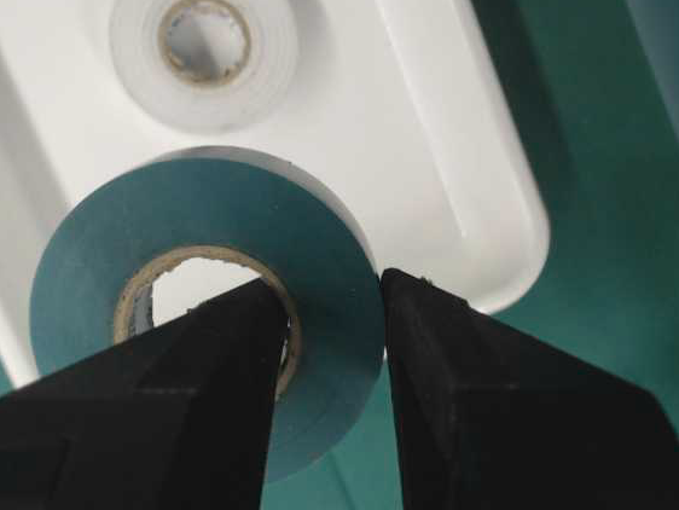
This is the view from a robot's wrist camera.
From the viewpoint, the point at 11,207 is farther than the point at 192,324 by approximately 8.3 in.
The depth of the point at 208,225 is 5.5 in.
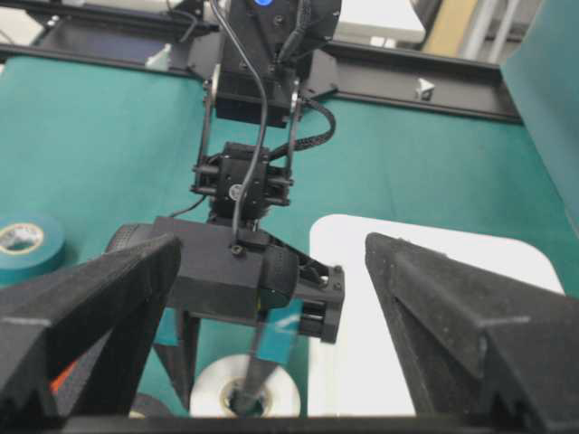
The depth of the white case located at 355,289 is 20.4 in.
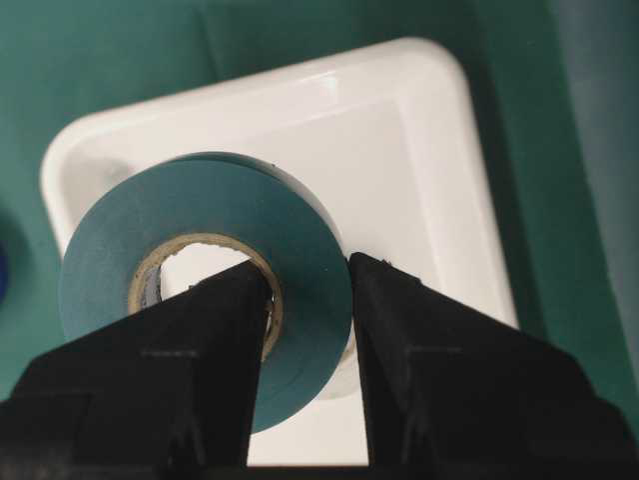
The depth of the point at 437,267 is 15.5 in.
